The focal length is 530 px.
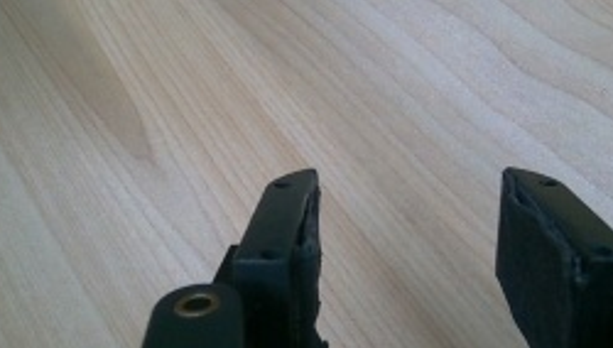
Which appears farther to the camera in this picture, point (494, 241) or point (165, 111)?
point (165, 111)

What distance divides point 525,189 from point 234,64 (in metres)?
0.121

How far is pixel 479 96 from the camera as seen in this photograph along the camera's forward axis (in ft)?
0.522

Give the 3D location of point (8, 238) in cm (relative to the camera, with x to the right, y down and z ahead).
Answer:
(-9.6, 2.1, 18.3)

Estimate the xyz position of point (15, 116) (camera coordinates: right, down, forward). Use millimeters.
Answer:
(-101, -20, 199)

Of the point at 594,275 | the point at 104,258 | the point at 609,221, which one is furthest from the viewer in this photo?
the point at 104,258

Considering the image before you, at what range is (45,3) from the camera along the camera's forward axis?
0.700ft

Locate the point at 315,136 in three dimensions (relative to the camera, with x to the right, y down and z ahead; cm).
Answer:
(0.3, -1.2, 16.8)

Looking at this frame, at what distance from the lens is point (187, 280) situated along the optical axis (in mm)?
163

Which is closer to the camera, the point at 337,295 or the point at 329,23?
the point at 337,295

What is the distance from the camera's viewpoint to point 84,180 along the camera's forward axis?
18.3 cm

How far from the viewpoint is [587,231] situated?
71 mm

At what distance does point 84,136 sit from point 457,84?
0.125 meters

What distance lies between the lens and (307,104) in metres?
0.172

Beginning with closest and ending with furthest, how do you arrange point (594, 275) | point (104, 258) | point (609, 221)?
point (594, 275)
point (609, 221)
point (104, 258)

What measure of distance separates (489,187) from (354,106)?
0.160 feet

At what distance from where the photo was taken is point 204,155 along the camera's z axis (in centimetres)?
17.5

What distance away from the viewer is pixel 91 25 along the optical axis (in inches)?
8.04

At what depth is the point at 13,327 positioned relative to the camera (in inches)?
6.79

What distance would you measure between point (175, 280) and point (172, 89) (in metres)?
0.065

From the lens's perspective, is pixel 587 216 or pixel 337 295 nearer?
pixel 587 216

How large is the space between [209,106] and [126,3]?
0.190 feet

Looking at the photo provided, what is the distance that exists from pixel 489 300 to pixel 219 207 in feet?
0.277
